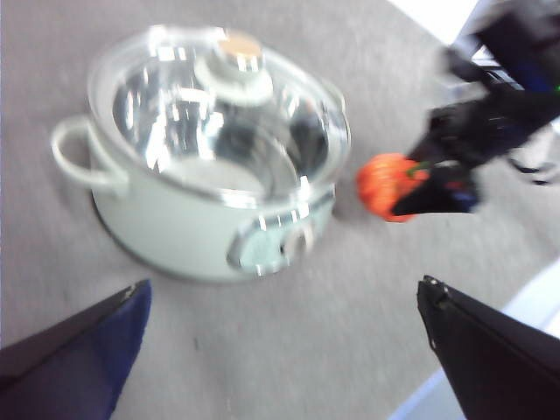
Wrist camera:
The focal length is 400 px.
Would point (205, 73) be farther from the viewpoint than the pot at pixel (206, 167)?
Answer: No.
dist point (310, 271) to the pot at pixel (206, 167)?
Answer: About 186 mm.
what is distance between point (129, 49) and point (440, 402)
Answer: About 461 mm.
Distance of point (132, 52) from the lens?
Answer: About 382 mm.
